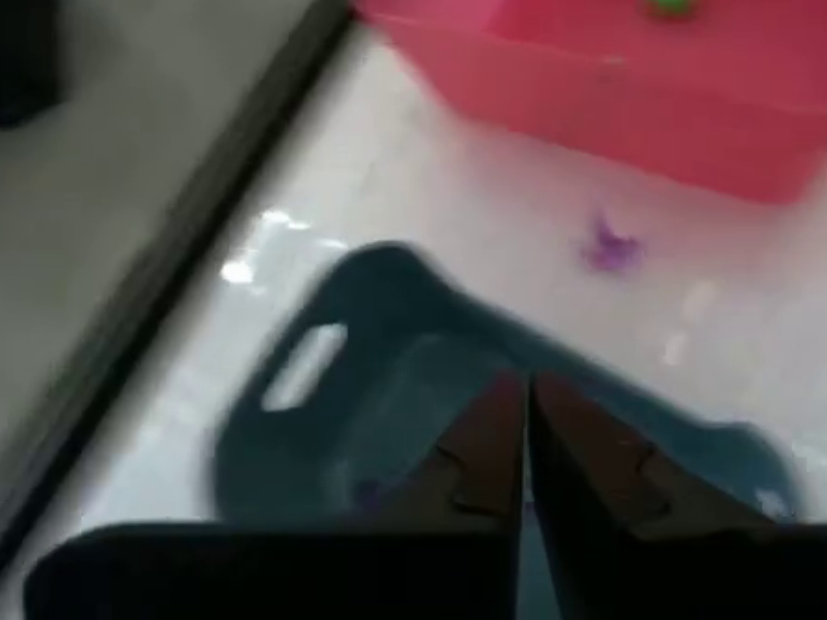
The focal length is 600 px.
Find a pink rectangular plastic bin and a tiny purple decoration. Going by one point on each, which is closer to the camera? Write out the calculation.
Pink rectangular plastic bin: at (718, 95), depth ≈ 16.8 cm
Tiny purple decoration: at (617, 250), depth ≈ 23.2 cm
Depths: 16.8 < 23.2
Closer to the camera: pink rectangular plastic bin
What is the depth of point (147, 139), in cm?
169.2
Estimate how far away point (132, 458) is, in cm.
26.4
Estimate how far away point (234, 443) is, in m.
0.19
